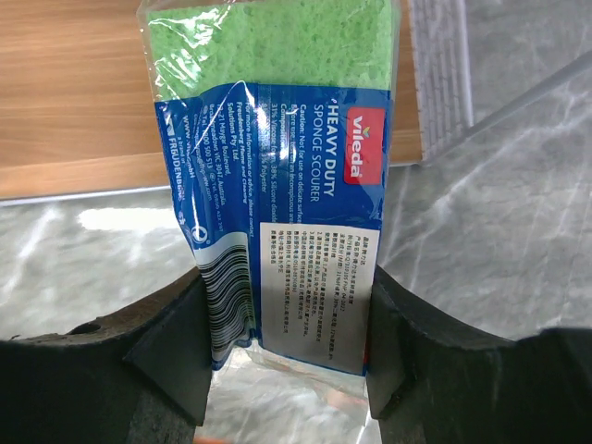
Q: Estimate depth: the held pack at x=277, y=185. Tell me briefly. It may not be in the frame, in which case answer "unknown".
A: The camera is 10.2 cm from the held pack at x=277, y=185.
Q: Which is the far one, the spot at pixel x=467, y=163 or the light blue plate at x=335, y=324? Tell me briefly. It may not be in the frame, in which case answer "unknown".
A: unknown
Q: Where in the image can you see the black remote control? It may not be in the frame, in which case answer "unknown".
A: unknown
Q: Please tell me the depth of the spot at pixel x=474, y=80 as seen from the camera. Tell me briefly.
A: It's 23.9 cm away.
